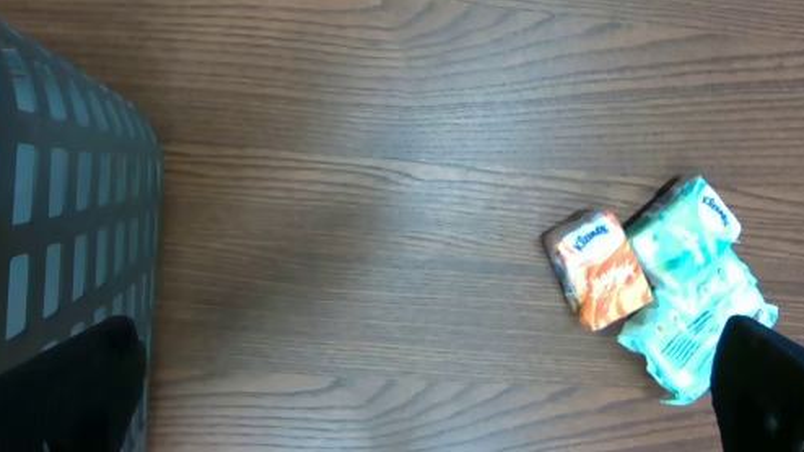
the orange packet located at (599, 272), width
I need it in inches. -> around 2.2 inches
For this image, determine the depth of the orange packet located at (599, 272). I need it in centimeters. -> around 37.6 centimeters
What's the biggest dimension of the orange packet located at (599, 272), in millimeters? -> around 80 millimeters
